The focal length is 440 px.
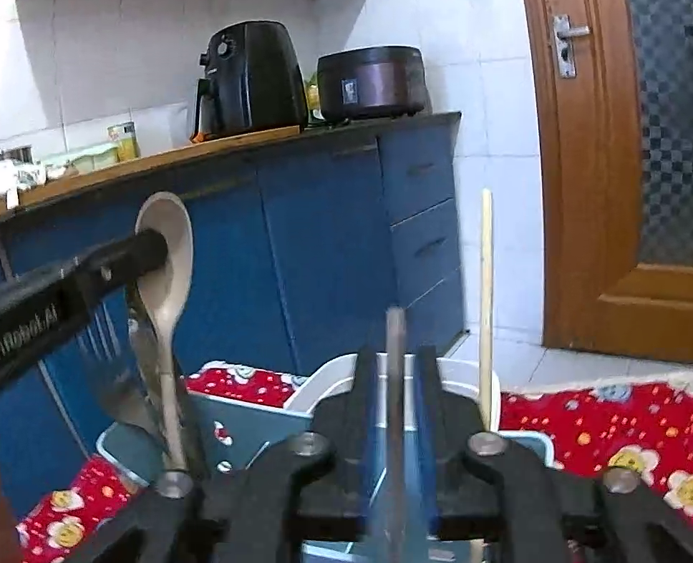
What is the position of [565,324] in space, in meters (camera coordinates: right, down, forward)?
(0.711, 0.151, 1.304)

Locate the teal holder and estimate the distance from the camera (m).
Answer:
(219,418), 0.212 m

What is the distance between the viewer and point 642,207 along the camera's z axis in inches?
40.37

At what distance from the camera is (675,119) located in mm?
871

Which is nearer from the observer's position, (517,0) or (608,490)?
(608,490)

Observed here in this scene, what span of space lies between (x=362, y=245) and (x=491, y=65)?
70.0cm

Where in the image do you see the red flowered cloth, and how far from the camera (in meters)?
(677, 453), 0.242 meters

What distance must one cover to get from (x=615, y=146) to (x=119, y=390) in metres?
1.25

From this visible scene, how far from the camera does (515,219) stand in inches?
51.88

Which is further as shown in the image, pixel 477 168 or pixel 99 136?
pixel 477 168

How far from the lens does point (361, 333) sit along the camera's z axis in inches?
43.09

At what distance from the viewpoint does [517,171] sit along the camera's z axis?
1.25 m

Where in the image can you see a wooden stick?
(487, 296)

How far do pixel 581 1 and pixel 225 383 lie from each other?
1.24 meters

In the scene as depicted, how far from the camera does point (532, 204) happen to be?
4.139 feet

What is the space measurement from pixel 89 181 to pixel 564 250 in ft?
4.06

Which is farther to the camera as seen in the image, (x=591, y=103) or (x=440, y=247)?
(x=440, y=247)

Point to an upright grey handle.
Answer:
[394,439]

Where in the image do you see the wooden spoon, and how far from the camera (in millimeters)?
[169,267], 192 millimeters

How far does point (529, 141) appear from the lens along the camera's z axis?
3.902ft

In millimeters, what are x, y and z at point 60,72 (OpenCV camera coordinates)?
(-739, -499, 840)

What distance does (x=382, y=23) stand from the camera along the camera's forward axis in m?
1.32
